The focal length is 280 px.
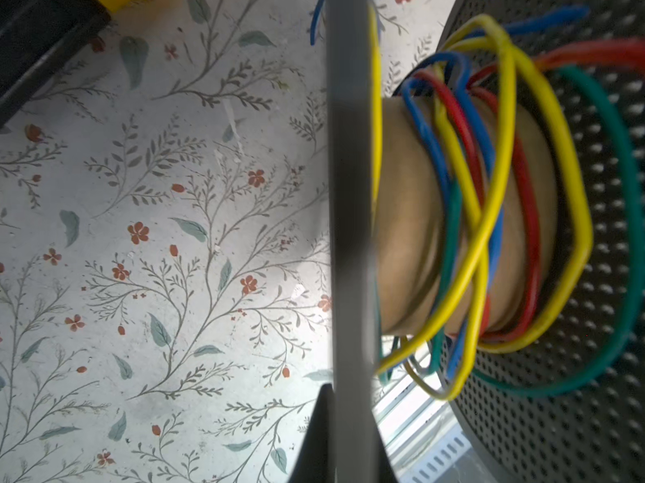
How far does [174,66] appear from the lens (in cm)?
21.4

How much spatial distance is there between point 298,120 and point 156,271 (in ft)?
0.556

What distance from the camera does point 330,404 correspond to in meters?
0.076

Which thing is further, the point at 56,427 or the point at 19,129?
the point at 56,427

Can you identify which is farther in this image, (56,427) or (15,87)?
(56,427)

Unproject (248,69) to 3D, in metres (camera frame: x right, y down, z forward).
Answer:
(-0.056, -0.124, 0.218)

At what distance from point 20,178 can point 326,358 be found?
0.926ft

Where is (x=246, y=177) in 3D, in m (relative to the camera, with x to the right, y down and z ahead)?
(-0.062, -0.050, 0.234)

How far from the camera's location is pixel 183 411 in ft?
0.900

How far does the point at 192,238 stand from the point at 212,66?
12.8 centimetres

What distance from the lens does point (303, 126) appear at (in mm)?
229

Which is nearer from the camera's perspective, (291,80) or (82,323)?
(291,80)

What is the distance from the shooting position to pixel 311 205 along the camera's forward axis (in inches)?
9.55

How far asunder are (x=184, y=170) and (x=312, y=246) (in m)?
0.119

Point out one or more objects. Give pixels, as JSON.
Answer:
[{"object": "cables", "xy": [474, 215]}, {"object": "cardboard core", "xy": [404, 232]}]

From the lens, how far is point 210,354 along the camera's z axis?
0.867ft

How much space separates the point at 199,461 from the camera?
0.288 m

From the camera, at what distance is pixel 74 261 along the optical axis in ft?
0.783
